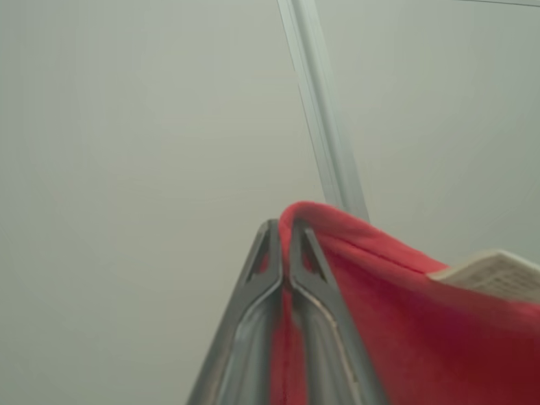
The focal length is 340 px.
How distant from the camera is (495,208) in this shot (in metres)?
0.567

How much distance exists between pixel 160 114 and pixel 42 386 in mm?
355

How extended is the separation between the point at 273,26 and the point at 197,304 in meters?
0.445

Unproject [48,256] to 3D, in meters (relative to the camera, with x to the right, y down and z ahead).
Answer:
(-0.257, 0.063, 0.403)

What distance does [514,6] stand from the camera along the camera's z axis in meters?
0.719

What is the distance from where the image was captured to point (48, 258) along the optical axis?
15.86 inches

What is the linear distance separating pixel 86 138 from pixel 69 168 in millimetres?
43

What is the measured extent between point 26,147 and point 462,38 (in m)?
0.779

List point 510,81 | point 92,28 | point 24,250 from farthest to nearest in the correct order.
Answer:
point 510,81
point 92,28
point 24,250

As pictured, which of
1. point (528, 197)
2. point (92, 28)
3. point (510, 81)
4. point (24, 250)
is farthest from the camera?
point (510, 81)

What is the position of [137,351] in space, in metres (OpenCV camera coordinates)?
(-0.160, 0.181, 0.414)

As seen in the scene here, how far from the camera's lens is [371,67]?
0.596m

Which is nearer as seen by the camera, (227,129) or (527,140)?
(227,129)

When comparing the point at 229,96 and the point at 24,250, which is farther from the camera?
the point at 229,96

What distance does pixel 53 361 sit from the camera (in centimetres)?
39.1

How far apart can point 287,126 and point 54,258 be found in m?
0.353

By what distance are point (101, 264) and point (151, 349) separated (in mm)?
121

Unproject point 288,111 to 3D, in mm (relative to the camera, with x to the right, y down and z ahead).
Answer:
(29, -142, 525)

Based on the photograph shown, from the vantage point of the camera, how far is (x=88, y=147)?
1.419 ft

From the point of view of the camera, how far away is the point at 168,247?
1.450 ft

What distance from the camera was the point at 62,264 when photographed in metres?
0.406

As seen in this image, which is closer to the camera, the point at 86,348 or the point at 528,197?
the point at 86,348

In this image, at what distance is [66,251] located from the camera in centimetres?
40.9
